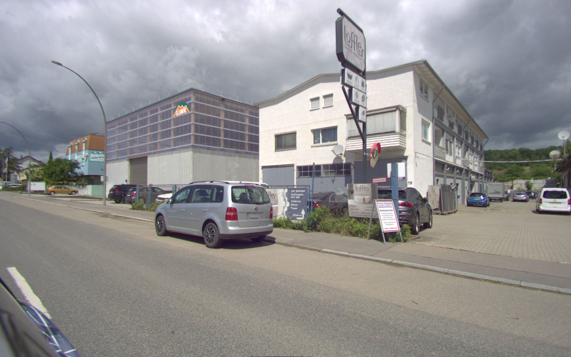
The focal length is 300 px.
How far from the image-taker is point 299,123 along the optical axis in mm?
25247

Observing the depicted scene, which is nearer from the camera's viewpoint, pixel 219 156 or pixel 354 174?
pixel 354 174

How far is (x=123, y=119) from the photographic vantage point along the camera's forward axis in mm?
46195

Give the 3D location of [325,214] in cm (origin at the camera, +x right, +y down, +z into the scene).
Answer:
(151, 122, 1004)

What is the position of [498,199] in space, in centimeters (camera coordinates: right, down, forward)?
(3079, 303, 4196)

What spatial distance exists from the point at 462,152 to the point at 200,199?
34.1m

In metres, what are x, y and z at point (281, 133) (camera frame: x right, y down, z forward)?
(0.01, -3.80, 26.59)

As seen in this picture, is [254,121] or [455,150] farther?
[254,121]

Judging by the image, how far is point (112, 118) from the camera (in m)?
49.9

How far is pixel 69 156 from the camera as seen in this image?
6588cm

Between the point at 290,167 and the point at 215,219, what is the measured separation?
1878cm

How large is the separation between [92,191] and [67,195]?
47.3 ft

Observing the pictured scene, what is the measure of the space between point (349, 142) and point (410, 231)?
44.0 ft

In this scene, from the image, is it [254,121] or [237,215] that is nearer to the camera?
[237,215]

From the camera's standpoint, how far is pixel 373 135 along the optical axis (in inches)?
775

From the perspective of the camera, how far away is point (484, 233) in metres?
10.5

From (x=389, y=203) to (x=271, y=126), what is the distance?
66.9ft

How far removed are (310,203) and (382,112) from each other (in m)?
11.9

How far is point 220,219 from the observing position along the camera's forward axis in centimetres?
710

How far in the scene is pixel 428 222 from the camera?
37.3 ft

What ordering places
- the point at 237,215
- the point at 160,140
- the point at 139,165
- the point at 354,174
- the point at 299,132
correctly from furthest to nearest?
the point at 139,165, the point at 160,140, the point at 299,132, the point at 354,174, the point at 237,215

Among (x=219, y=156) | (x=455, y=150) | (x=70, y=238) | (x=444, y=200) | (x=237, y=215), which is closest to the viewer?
(x=237, y=215)

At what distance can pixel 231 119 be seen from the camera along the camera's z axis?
42018mm
